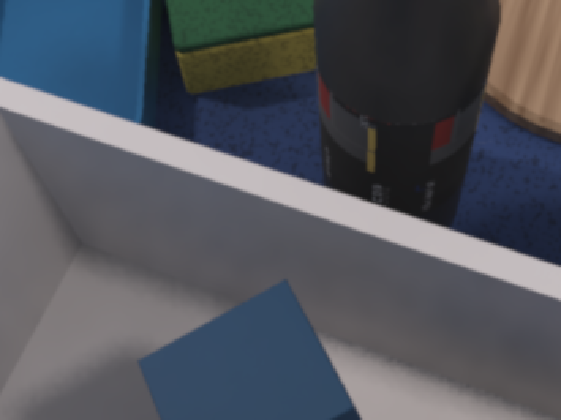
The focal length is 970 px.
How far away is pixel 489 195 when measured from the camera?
0.426 m

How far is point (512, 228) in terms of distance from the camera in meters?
0.419

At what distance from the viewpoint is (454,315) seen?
32.5 centimetres

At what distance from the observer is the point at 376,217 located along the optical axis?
29.4 cm

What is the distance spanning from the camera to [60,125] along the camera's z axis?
0.315 metres
